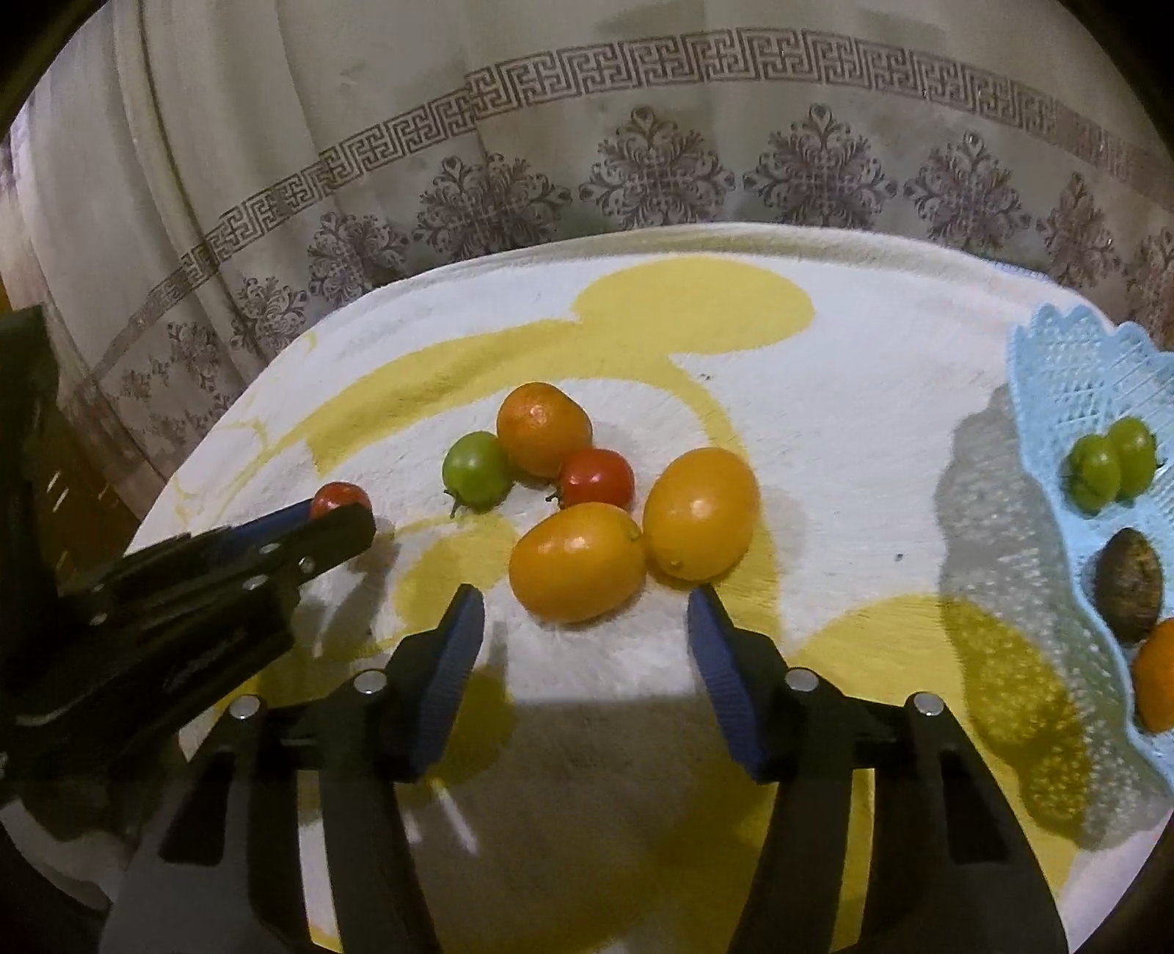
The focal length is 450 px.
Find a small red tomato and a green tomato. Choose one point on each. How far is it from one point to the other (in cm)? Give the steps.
Small red tomato: at (596, 478), depth ≈ 15.3 cm
Green tomato: at (478, 470), depth ≈ 17.2 cm
Gap in the image plane ≈ 4.5 cm
Depth gap = 17.2 − 15.3 = 1.9 cm
Straight-line distance = √(gap in the image plane² + depth gap²) = √(4.5² + 1.9²) = 4.9 cm
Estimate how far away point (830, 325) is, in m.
0.209
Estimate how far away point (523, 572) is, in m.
0.127
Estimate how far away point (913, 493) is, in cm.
13.4
